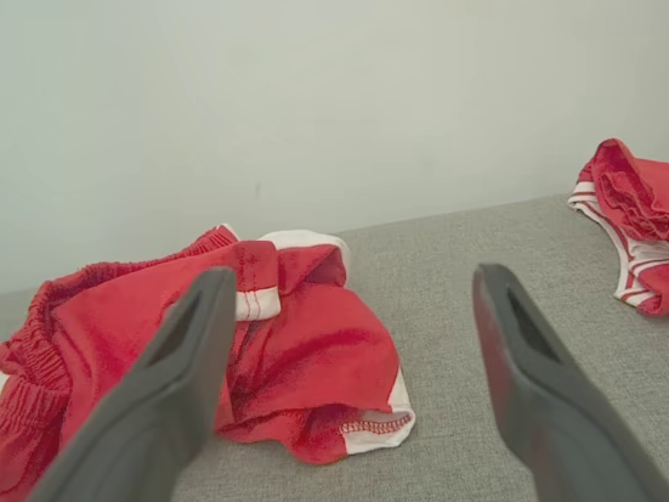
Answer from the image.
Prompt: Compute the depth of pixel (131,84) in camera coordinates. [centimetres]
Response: 60.5 cm.

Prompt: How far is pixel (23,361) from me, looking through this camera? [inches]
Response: 10.0 in.

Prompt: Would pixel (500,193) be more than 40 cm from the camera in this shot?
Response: Yep.

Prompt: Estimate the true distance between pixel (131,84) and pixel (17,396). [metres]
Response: 0.435 m.

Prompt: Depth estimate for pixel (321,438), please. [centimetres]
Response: 25.9 cm.

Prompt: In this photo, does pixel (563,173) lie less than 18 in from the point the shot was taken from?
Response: Nope.

